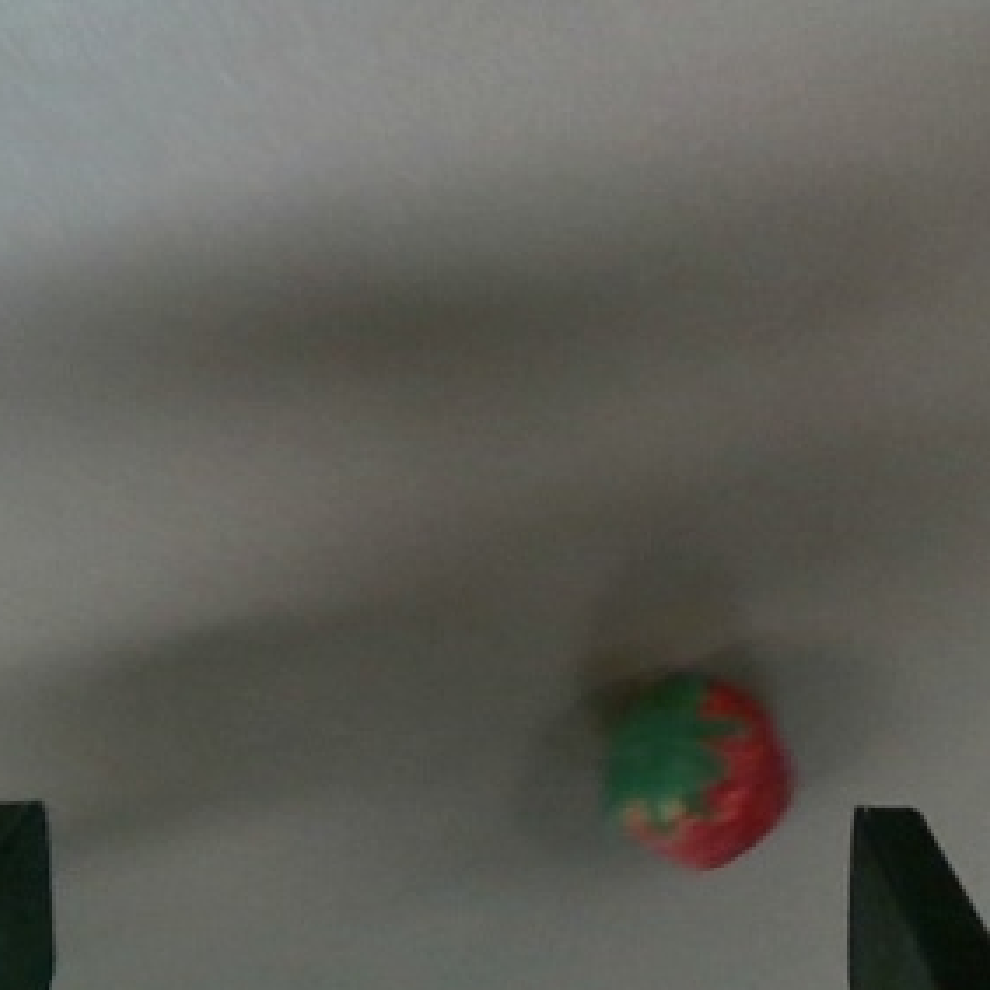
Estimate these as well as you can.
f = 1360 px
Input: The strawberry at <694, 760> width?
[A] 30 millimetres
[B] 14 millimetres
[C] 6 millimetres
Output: [A]
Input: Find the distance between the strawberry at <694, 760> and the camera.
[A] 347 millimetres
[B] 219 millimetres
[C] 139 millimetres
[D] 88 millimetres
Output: [B]
